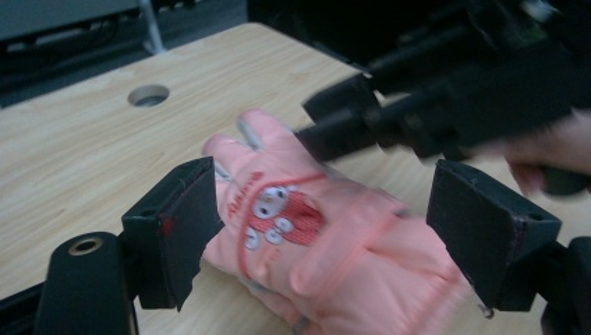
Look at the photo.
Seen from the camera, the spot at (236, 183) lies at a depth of 8in.
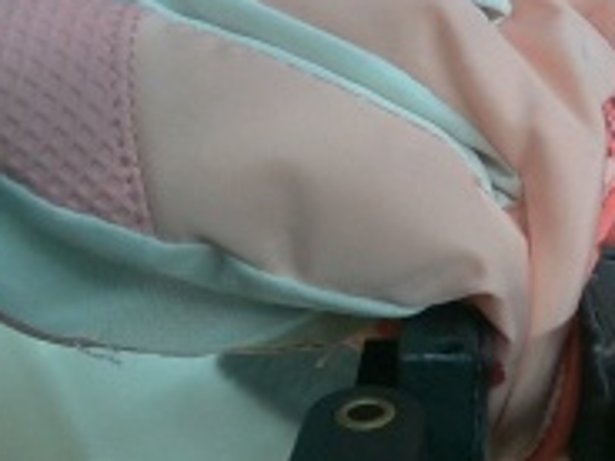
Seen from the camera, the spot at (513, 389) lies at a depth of 3in.
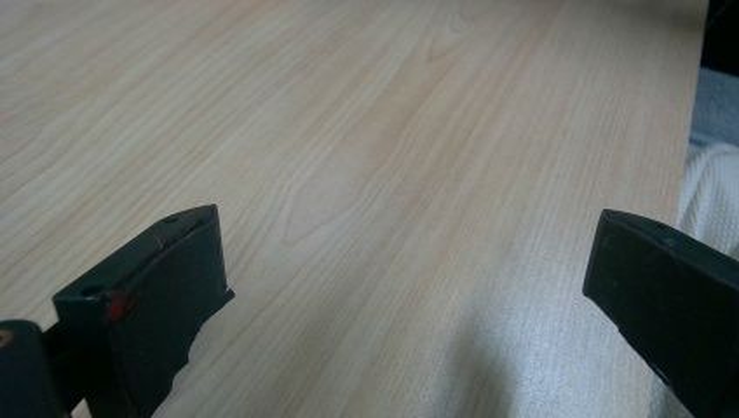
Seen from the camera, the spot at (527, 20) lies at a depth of 9in.
